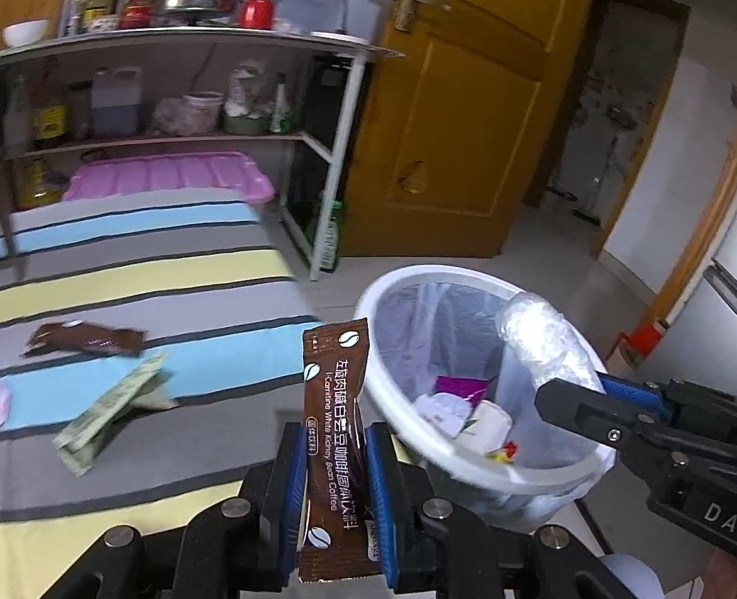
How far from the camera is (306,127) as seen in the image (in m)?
1.190

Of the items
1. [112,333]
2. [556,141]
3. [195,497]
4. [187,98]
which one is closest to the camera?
[195,497]

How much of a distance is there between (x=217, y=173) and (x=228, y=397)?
0.900 m

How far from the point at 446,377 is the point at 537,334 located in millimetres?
310

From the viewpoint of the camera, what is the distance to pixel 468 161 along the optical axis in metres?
1.324

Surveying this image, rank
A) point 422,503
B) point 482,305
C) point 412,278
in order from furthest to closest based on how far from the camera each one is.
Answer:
point 482,305
point 412,278
point 422,503

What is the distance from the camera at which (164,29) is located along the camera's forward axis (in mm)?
580

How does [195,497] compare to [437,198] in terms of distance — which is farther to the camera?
[437,198]

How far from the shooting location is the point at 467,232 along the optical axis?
1.550 metres

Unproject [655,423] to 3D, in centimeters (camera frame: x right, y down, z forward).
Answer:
(10.2, 4.0, 10.3)

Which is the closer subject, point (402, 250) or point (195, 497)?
point (195, 497)

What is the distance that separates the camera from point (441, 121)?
1.177 meters

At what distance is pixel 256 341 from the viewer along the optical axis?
24.9cm

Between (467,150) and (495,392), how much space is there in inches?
43.97

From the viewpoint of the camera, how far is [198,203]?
0.388 m

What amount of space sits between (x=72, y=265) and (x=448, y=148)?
48.68 inches

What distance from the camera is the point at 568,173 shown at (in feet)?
9.533

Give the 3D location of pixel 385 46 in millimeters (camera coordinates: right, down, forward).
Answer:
(64, -738, 951)

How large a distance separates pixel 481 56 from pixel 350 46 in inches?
21.00

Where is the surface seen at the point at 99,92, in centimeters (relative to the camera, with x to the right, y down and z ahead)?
(-73.9, -61.2, 78.1)

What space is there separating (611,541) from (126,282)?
1058 millimetres

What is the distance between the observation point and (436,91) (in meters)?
1.098

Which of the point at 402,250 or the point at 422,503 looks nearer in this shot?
the point at 422,503
